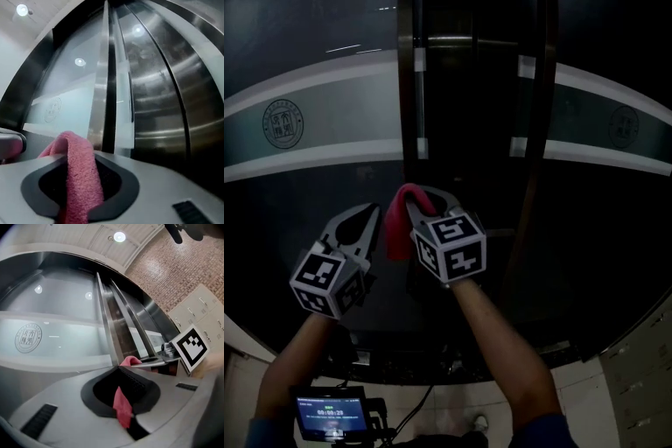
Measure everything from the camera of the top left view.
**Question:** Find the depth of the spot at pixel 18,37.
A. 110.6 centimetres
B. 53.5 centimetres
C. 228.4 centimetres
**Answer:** C.

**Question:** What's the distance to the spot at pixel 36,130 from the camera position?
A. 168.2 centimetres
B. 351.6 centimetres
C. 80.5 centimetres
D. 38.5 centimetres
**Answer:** D.

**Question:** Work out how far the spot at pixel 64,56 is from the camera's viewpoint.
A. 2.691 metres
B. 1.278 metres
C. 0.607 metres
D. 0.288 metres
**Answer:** C.

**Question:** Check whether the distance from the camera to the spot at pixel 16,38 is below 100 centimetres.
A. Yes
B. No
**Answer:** B.

